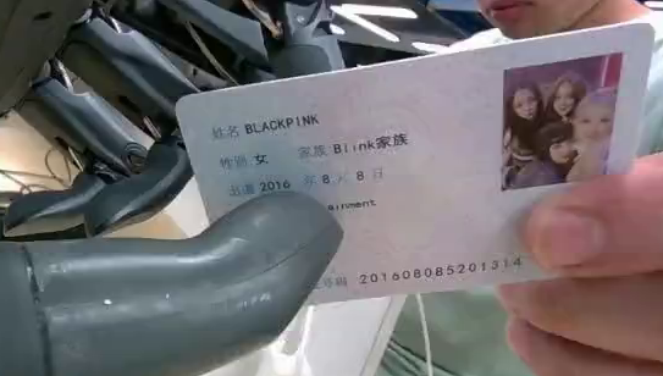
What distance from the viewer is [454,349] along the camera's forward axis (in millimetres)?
580

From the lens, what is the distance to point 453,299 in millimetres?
575

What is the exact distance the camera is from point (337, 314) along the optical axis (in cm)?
42.5

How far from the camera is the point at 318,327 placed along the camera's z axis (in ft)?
1.361
